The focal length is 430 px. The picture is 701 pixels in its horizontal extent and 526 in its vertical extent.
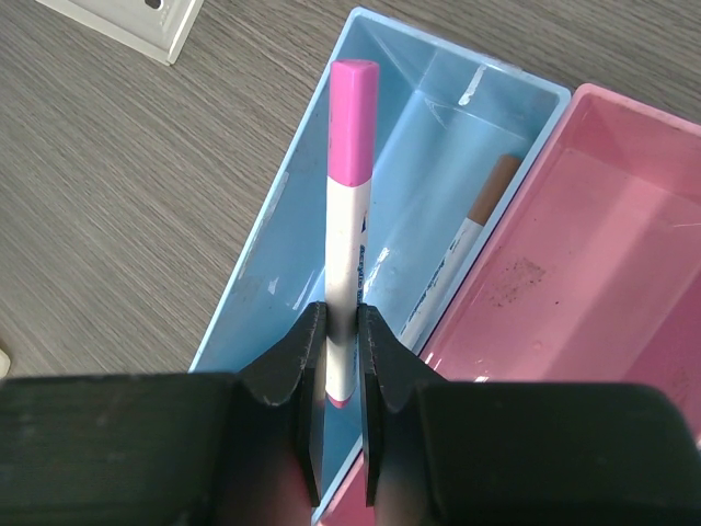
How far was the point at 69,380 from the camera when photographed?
0.114ft

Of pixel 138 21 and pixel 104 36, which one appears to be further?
pixel 104 36

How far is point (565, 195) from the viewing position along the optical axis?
0.178 meters

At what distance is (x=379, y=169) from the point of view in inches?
8.21

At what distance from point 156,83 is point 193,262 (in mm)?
110

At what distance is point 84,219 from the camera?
0.937 feet

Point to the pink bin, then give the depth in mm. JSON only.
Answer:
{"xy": [613, 197], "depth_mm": 172}

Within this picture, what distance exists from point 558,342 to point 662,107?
0.337 ft

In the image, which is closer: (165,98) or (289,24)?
(289,24)

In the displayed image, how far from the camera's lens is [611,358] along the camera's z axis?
0.578ft

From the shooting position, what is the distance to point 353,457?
0.144 meters

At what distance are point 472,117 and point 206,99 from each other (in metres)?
0.150

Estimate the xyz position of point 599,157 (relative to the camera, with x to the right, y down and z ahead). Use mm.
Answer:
(99, -42, 169)

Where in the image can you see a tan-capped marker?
(471, 236)

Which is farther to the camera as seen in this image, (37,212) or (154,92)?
(37,212)

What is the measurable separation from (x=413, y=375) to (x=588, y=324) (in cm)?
12.8

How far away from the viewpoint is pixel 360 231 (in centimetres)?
12.6

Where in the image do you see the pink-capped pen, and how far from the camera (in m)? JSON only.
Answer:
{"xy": [353, 164], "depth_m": 0.114}

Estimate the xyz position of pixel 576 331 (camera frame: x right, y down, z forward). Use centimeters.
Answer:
(9.5, 2.9, 18.0)

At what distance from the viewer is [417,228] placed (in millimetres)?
203
